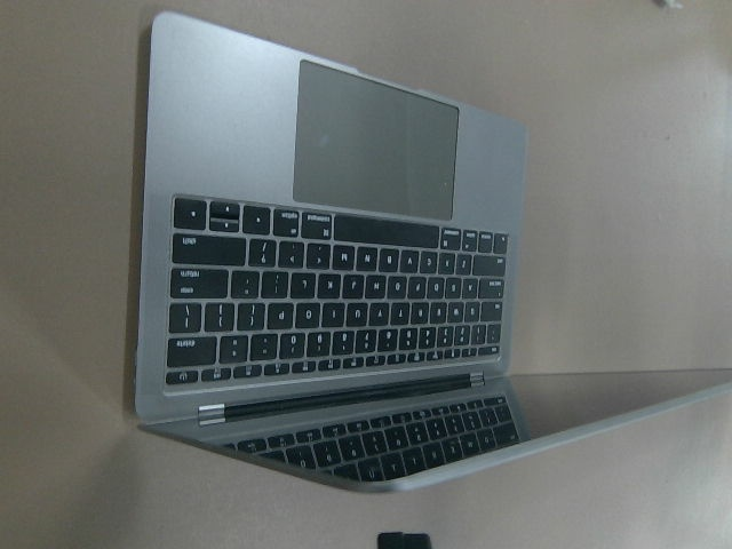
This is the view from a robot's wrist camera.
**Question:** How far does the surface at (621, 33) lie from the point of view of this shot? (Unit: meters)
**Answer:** 0.542

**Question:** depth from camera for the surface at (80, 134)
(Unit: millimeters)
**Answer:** 260

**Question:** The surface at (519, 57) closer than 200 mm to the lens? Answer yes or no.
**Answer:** No

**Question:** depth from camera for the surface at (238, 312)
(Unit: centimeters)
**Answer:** 30.6

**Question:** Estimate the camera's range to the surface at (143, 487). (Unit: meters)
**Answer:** 0.291

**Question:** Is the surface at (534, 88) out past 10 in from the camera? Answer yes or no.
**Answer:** Yes

